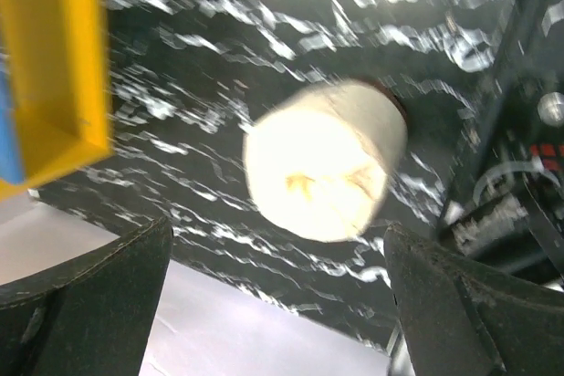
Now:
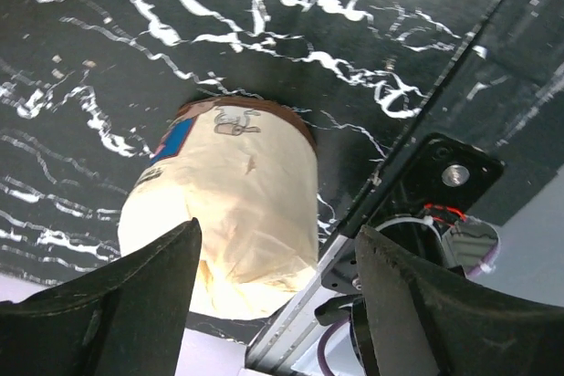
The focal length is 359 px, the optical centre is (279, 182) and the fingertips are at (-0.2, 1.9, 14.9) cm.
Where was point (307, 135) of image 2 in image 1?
[394, 102]
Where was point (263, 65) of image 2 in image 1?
[352, 56]
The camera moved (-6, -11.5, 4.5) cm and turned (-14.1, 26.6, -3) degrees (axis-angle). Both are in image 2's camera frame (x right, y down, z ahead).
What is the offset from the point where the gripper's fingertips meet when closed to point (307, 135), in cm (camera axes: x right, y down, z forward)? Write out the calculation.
Same point in image 1: (394, 102)
Lens distortion: small
With the camera's turn undone = (394, 102) rotated by (14.1, -26.6, 3) degrees = (231, 8)
Disparity in y = 8 - 135 = -127 px
Pixels from centre = 8 - 182 = -174 px
Depth = (focal length × move down - pixels from centre × move ahead) / disparity = (359 × (-11.5) - (-174) × 4.5) / (-127) = (-4128.5 - (-783)) / (-127) = -3345.5 / (-127) = 26.3 cm
Right of the camera = (x - centre x) × depth / focal length = (307 - 279) × 26.3 / 359 = 2.1 cm
Down from the camera = (y - centre y) × depth / focal length = (135 - 182) × 26.3 / 359 = -3.4 cm
From the fingertips = (right, down, depth) - fingertips = (2.1, -3.4, 26.3) - (-0.2, 1.9, 14.9) = (2.3, -5.3, 11.4) cm
Would closing now pinch that exact spot? no
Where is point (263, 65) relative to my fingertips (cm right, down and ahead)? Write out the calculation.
Same point in image 1: (352, 56)
Lens distortion: small
With the camera's turn undone = (352, 56) rotated by (14.1, -26.6, 3) degrees = (190, -58)
Disparity in y = -58 - 65 = -123 px
Pixels from centre = -58 - 182 = -240 px
Depth = (focal length × move down - pixels from centre × move ahead) / disparity = (359 × (-11.5) - (-240) × 4.5) / (-123) = (-4128.5 - (-1080)) / (-123) = -3048.5 / (-123) = 24.8 cm
Right of the camera = (x - centre x) × depth / focal length = (263 - 279) × 24.8 / 359 = -1.1 cm
Down from the camera = (y - centre y) × depth / focal length = (65 - 182) × 24.8 / 359 = -8.1 cm
From the fingertips = (right, down, depth) - fingertips = (-1.1, -8.1, 24.8) - (-0.2, 1.9, 14.9) = (-0.9, -10.0, 9.9) cm
Would closing now pinch that exact spot? no
